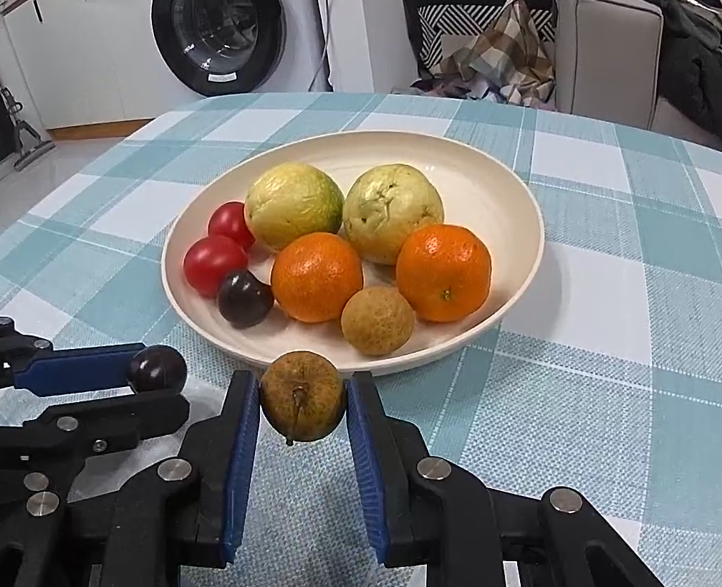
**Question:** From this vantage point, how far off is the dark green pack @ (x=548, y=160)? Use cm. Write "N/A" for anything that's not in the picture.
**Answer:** N/A

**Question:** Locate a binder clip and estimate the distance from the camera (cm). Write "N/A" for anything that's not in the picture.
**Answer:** N/A

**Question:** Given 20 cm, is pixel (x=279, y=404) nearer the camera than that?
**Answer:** Yep

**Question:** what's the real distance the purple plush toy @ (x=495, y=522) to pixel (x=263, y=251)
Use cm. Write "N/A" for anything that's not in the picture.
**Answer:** N/A

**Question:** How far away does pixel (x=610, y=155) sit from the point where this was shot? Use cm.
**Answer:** ~29.9 cm

